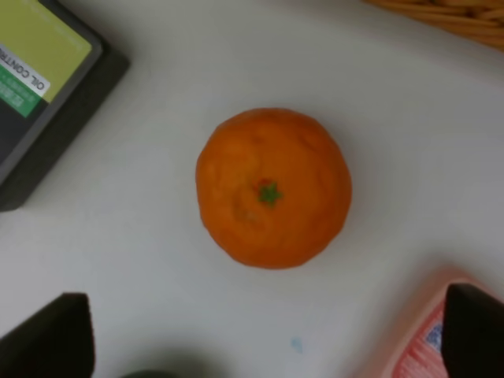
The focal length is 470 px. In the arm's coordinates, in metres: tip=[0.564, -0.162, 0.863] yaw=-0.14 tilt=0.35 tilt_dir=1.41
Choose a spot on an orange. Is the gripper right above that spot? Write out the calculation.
Orange: pixel (273, 188)
Where the gripper would land: (260, 259)
Offset right in the image ≈ 0.006 m
Offset up in the image ≈ 0.029 m
Image right, in the arm's axes = (cos(yaw), sin(yaw)) = (cos(-0.14), sin(-0.14)) = (0.990, -0.140)
Image up, in the arm's axes = (-sin(yaw), cos(yaw)) = (0.140, 0.990)
Move = offset right × image right + offset up × image up = 0.006 × (0.990, -0.140) + 0.029 × (0.140, 0.990) = (0.010, 0.028) m
Target = tip + move = (0.564, -0.162) + (0.010, 0.028) = (0.574, -0.134) m
Length of the move = √(0.010² + 0.028²) = 0.030 m
Lined up (within 0.02 m)? 0.030 ≥ 0.02, so no
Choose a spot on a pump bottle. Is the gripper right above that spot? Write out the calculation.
Pump bottle: pixel (39, 87)
Where the gripper would land: (260, 259)
Offset right in the image ≈ -0.096 m
Offset up in the image ≈ 0.073 m
Image right, in the arm's axes = (cos(yaw), sin(yaw)) = (cos(-0.14), sin(-0.14)) = (0.990, -0.140)
Image up, in the arm's axes = (-sin(yaw), cos(yaw)) = (0.140, 0.990)
Move = offset right × image right + offset up × image up = -0.096 × (0.990, -0.140) + 0.073 × (0.140, 0.990) = (-0.085, 0.086) m
Target = tip + move = (0.564, -0.162) + (-0.085, 0.086) = (0.479, -0.076) m
Length of the move = √((-0.085)² + 0.086²) = 0.121 m
Lined up (within 0.02 m)? 0.121 ≥ 0.02, so no
